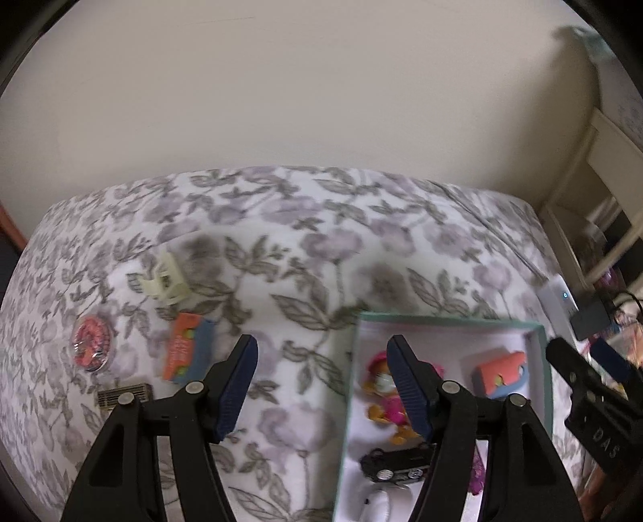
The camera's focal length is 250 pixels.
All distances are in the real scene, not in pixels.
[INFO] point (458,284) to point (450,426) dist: 0.238 metres
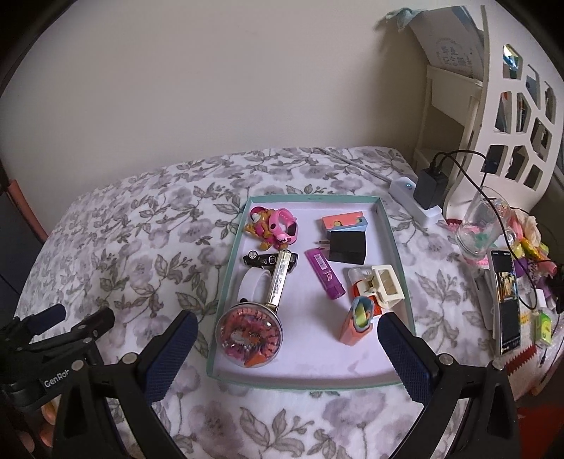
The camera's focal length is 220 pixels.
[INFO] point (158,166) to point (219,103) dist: 0.287 metres
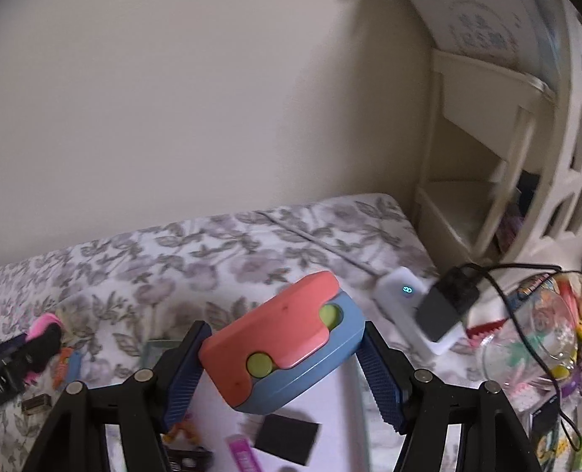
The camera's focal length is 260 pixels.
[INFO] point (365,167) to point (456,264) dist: 0.233 metres
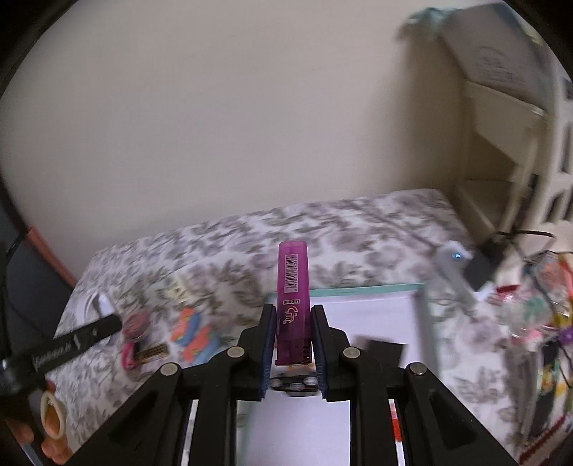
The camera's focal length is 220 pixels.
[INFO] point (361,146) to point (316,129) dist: 0.103 metres
